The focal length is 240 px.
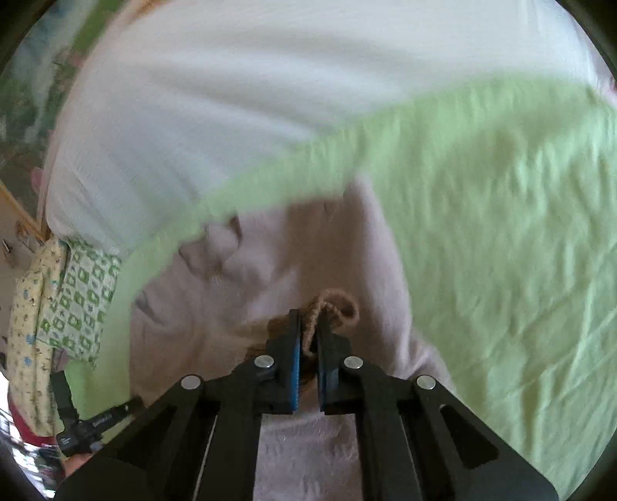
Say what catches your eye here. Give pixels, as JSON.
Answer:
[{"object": "sweater", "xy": [309, 251]}]

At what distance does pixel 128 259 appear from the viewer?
0.457 meters

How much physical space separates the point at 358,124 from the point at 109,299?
677 mm

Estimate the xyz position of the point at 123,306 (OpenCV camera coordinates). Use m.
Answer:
(-0.395, 0.106, 0.392)

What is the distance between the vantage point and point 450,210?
16.9 centimetres

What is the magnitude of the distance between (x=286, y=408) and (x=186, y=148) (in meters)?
0.345

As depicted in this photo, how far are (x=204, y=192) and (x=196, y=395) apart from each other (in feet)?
1.164

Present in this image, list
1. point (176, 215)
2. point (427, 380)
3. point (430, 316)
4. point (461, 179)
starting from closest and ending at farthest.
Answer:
point (427, 380), point (430, 316), point (461, 179), point (176, 215)

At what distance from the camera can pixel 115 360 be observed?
0.333m

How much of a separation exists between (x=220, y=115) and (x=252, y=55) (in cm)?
9.0

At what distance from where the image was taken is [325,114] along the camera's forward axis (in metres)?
0.263

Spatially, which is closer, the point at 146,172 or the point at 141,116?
the point at 141,116

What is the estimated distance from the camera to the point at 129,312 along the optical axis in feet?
1.207

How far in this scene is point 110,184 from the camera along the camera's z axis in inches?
12.26

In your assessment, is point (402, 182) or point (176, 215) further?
point (176, 215)

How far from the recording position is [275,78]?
0.729 ft

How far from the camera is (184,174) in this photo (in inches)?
12.74

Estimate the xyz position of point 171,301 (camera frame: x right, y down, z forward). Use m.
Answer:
(-0.189, 0.061, 0.290)
